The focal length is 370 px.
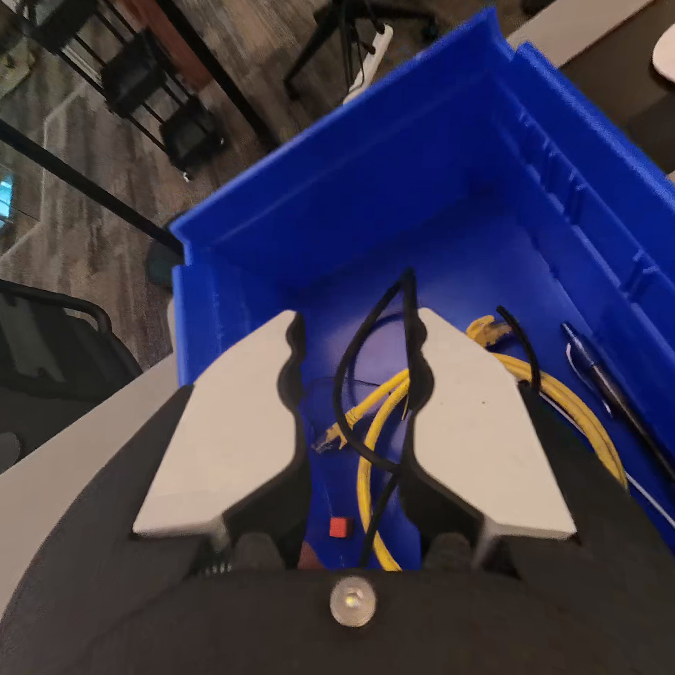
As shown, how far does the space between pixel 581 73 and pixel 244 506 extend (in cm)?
34.8

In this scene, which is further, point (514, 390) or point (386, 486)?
point (386, 486)

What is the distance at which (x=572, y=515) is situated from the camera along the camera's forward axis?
0.060m

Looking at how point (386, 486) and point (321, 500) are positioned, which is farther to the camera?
point (321, 500)

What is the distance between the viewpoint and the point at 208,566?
6.3 cm

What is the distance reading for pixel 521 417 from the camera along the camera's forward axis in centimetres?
8.0

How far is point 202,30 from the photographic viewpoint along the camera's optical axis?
2.420 meters

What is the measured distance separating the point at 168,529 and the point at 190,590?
1.4 cm

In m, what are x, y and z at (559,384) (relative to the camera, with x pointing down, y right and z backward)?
(0.025, 0.116, -0.185)

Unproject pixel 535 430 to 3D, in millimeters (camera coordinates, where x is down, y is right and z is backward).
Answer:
(20, 43, -77)

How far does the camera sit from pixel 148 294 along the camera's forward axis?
1.708 m

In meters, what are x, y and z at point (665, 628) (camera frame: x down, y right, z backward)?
(0.039, 0.044, -0.047)

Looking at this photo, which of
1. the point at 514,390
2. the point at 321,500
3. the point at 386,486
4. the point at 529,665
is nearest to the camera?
the point at 529,665

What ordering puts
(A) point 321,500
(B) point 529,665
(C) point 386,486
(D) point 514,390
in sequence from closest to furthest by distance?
(B) point 529,665, (D) point 514,390, (C) point 386,486, (A) point 321,500

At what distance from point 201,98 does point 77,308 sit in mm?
1594

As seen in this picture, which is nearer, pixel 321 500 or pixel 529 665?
pixel 529 665

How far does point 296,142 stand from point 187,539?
20.8cm

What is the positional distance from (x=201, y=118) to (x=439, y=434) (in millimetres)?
2135

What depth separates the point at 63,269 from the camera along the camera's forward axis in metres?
2.165

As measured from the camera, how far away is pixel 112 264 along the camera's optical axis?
1937 millimetres

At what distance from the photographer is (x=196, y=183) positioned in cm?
184.7

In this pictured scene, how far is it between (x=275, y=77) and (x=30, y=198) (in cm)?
208.7

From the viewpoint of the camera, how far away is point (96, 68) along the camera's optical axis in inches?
124.04
